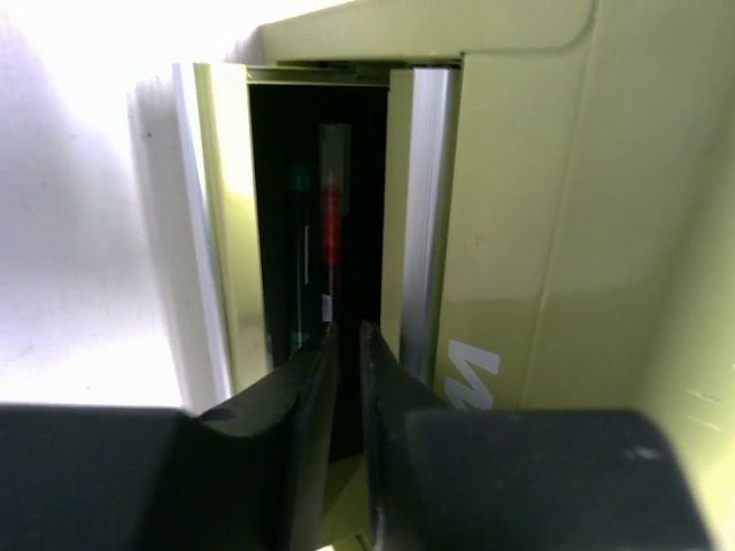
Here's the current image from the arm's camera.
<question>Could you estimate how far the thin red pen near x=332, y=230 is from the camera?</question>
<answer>0.215 metres.</answer>
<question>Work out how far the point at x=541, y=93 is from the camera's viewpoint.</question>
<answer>0.071 metres.</answer>
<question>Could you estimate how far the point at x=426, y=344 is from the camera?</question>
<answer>0.120 metres.</answer>
